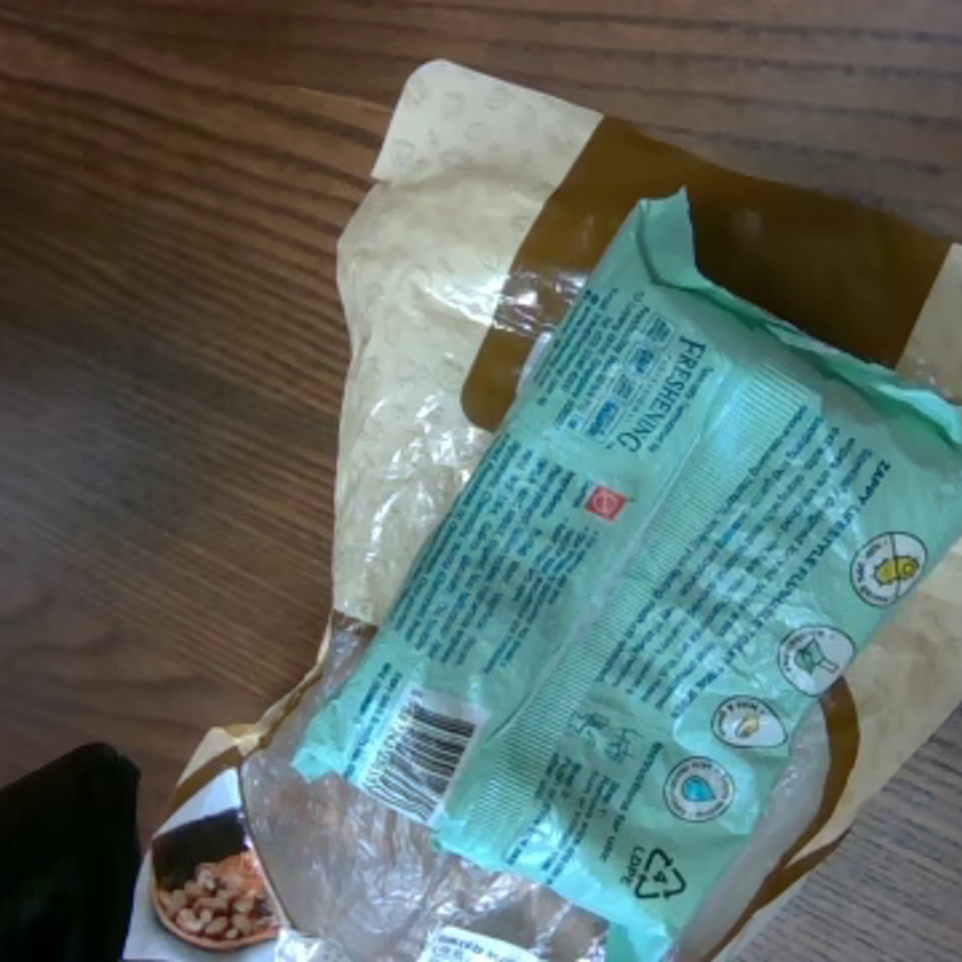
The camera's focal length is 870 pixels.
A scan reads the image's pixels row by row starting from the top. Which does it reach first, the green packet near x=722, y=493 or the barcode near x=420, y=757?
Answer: the green packet
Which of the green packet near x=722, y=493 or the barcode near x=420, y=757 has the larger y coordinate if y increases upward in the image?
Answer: the green packet
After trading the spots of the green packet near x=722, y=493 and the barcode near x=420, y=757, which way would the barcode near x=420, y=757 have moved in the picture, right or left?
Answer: right
